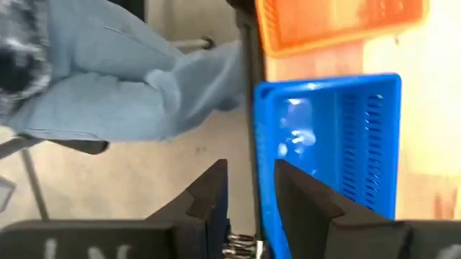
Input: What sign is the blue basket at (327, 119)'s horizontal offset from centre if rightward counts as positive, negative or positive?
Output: positive
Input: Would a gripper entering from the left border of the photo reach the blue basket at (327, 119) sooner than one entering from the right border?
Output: no
